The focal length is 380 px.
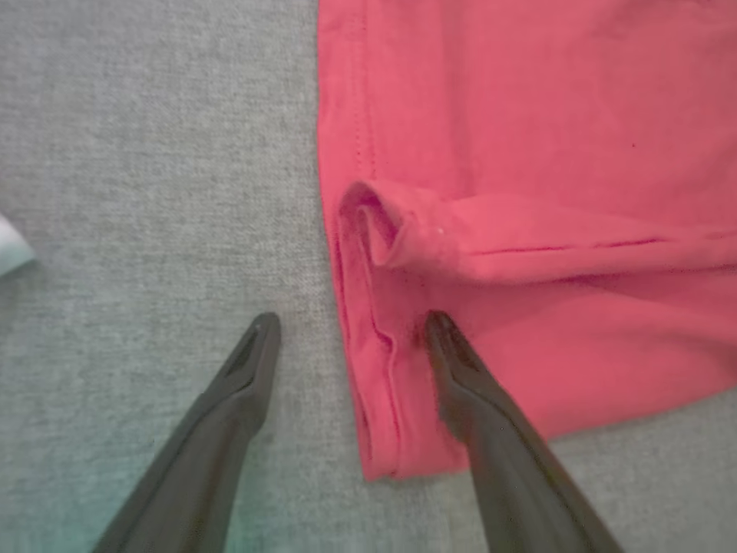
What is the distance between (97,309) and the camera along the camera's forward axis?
84mm

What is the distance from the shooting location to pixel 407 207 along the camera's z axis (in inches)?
3.37

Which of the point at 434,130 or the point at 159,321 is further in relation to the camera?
the point at 434,130

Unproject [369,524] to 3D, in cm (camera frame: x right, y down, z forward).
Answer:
(0.0, 6.3, 9.1)

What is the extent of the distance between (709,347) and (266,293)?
0.15 m

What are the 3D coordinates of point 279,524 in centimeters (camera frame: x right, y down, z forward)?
(-2.1, 5.9, 8.5)

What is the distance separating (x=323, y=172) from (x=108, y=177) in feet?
0.18

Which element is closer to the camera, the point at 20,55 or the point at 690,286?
the point at 20,55

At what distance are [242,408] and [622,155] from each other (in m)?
0.16

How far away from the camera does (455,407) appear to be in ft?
0.27

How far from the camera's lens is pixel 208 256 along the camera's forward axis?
0.313ft

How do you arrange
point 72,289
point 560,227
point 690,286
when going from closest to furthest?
point 72,289 < point 560,227 < point 690,286

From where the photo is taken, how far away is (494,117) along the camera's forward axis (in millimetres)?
136

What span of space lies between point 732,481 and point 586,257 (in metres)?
0.11

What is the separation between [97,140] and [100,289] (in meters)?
0.04

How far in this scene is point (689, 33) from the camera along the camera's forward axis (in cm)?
18.2

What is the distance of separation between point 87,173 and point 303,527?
0.10 metres

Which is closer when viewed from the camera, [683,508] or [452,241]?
[452,241]

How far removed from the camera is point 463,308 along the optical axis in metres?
0.11

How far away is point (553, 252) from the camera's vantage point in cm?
10.5

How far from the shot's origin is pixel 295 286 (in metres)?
0.10

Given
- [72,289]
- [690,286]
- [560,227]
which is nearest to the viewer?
[72,289]

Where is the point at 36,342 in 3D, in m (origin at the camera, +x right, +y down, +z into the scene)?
(-0.075, 0.015, 0.079)
